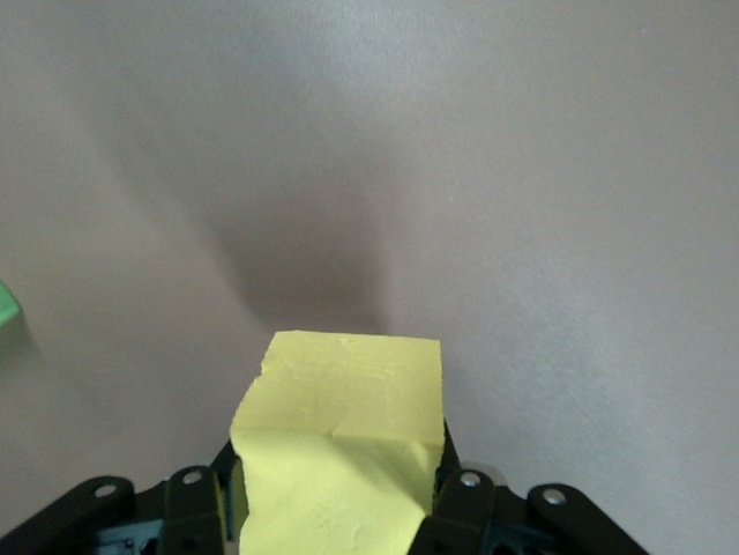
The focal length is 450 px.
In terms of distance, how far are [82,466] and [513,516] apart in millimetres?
298

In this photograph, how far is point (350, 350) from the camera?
16.0 centimetres

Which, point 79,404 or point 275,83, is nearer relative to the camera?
point 275,83

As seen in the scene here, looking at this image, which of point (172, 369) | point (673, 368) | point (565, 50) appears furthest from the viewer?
point (172, 369)

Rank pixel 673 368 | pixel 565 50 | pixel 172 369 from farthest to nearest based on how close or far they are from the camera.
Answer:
1. pixel 172 369
2. pixel 673 368
3. pixel 565 50

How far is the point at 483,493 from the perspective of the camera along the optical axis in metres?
0.11

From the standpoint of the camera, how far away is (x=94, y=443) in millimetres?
285

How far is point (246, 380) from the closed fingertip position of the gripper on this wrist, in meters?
0.12

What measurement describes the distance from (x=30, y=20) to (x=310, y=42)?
0.454 ft

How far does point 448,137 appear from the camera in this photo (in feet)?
0.71

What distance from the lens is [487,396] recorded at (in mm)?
252

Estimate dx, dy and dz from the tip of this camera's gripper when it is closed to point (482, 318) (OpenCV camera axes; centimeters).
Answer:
(6.9, -4.3, 7.5)

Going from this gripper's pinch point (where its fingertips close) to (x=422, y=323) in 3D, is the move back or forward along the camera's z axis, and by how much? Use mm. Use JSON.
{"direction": "forward", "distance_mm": 79}

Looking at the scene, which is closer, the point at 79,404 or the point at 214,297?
the point at 214,297

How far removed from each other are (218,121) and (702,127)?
230mm

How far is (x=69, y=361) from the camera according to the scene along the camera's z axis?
270 mm

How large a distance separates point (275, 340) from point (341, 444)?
2.21 inches

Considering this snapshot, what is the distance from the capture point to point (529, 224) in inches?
8.82

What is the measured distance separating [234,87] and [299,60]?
0.113 ft

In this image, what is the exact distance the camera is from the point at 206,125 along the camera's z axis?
224mm

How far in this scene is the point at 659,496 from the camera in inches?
10.24

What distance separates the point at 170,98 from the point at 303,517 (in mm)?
201

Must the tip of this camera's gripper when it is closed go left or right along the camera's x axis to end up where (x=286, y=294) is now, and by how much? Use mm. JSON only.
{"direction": "left", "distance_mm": 37}

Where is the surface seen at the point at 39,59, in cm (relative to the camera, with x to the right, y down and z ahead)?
(-16.7, -11.1, 22.2)

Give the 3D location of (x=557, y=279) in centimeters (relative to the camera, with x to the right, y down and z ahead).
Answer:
(9.5, -0.2, 23.0)

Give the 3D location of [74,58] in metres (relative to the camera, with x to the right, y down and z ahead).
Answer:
(-0.148, -0.111, 0.221)

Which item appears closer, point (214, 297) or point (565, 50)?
point (565, 50)
